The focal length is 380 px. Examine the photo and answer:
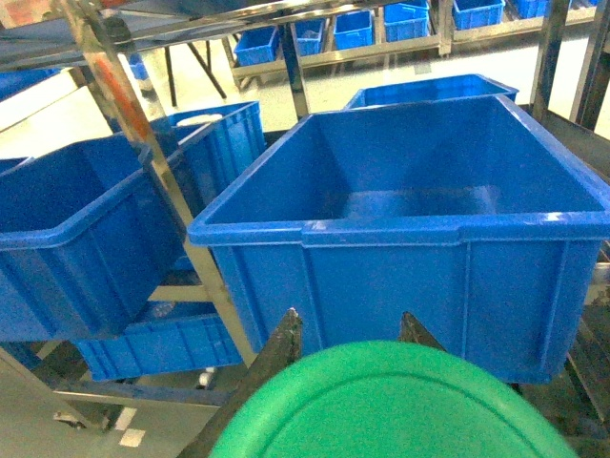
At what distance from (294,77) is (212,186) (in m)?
0.438

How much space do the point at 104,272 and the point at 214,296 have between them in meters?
0.165

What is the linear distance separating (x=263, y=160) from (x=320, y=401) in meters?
0.462

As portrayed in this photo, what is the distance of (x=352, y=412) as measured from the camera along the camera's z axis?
70mm

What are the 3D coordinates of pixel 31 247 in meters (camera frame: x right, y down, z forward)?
(-0.305, 0.012, 0.409)

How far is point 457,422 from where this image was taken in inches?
2.64

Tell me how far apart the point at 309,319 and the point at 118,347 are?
0.747 metres

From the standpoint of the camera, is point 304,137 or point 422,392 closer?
point 422,392

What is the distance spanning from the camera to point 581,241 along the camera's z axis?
0.907 ft

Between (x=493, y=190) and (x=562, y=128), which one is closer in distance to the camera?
(x=493, y=190)

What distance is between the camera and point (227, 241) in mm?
336

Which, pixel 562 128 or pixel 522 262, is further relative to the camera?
pixel 562 128

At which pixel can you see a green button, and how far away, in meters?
(392, 405), 0.070 meters

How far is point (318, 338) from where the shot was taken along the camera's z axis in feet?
1.258

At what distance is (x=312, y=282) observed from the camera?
349mm

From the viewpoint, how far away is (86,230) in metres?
0.452

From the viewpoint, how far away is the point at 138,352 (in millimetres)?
936

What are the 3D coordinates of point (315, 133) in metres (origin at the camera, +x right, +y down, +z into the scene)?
(0.003, -0.198, 0.734)
